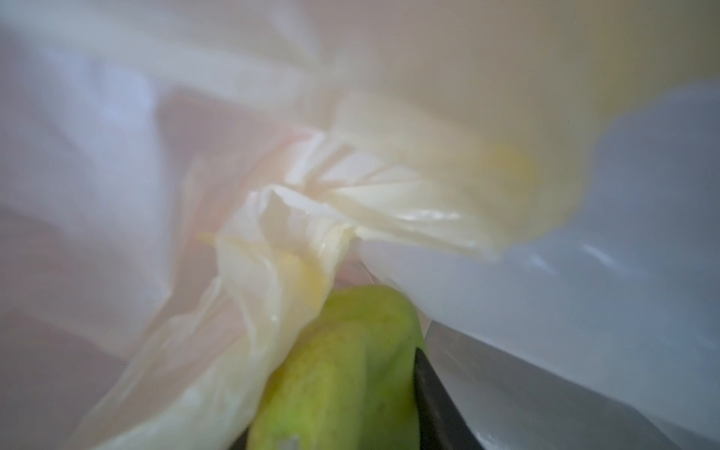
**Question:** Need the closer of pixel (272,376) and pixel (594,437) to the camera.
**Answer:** pixel (272,376)

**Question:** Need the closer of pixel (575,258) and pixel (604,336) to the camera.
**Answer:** pixel (604,336)

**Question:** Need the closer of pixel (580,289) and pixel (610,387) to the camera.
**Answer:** pixel (610,387)

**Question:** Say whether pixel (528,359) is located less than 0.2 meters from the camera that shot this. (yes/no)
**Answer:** yes

